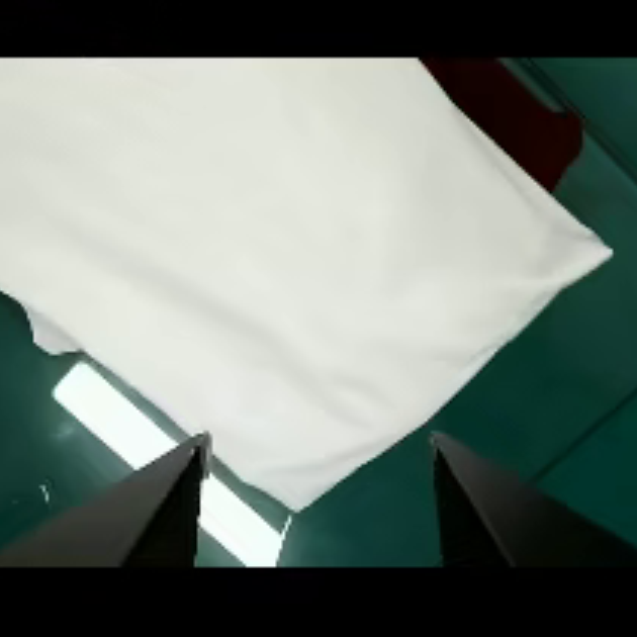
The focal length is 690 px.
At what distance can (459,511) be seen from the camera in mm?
141

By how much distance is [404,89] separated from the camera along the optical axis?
0.365m

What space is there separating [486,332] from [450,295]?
0.095ft

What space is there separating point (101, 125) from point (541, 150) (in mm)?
233

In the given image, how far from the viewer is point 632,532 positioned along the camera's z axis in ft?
1.352

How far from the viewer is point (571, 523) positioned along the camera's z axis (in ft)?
0.380

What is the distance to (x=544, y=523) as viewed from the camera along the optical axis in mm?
115

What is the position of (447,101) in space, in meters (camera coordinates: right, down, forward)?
(0.066, -0.111, 0.367)

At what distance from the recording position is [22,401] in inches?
15.64

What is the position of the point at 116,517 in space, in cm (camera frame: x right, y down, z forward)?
(-3.5, 3.4, 11.7)

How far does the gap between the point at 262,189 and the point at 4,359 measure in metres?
0.180

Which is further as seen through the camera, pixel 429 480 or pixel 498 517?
pixel 429 480

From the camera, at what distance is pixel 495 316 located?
380 mm

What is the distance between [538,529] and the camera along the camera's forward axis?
113 millimetres

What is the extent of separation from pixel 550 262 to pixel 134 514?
1.004 ft

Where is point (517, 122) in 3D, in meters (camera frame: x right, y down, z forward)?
(0.104, -0.103, 0.379)

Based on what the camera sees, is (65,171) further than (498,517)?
Yes

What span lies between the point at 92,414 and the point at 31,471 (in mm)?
52

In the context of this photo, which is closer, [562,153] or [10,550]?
[10,550]

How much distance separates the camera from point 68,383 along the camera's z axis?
396mm
